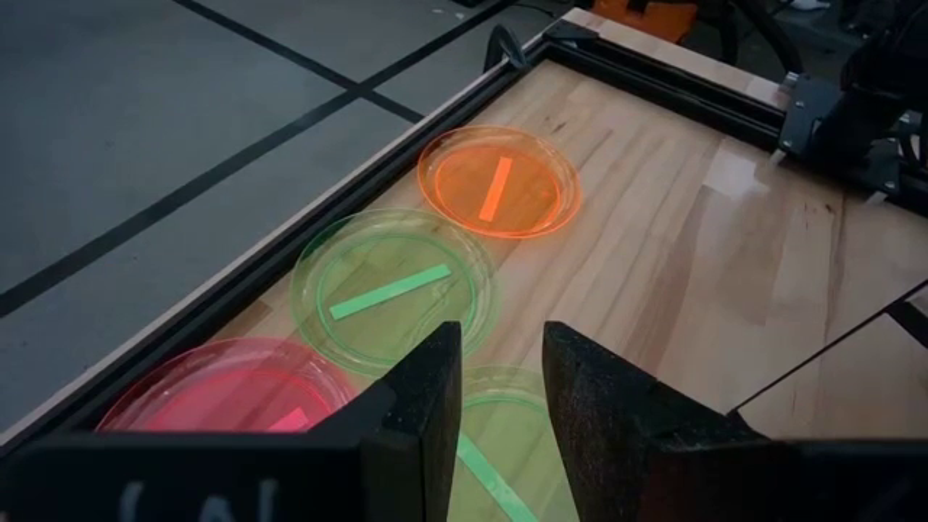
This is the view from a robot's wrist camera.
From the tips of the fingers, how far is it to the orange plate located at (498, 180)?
About 36.9 centimeters from the orange plate located at (498, 180).

